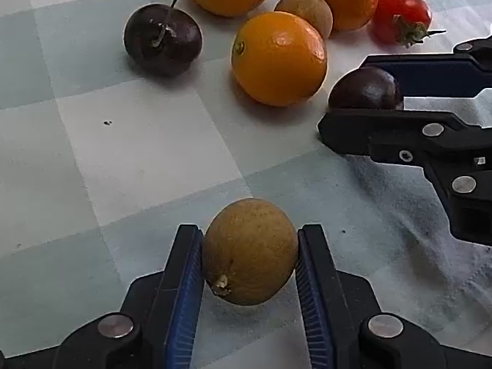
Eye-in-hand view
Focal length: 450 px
> If the red tomato located at [402, 17] were pushed straight away from the orange located at [281, 56], which way would it move from the camera's view, left or right?
Right
> From the camera's view, which side of the red tomato located at [402, 17] faces away from the orange located at [281, 56], right or left, so a sideways reach there won't hit the orange located at [281, 56]?
Right
> To get the small tan round fruit located at [252, 245] sharp after focusing on the red tomato located at [402, 17], would the focus have to move farther out?
No
> Using a depth slice that isolates whichever of the small tan round fruit located at [252, 245] and the orange located at [281, 56] is nearer, would the slice exclude the orange located at [281, 56]?
Yes
> If this photo were flipped upside down, would the small tan round fruit located at [252, 245] appear below the red tomato located at [402, 17]?
No
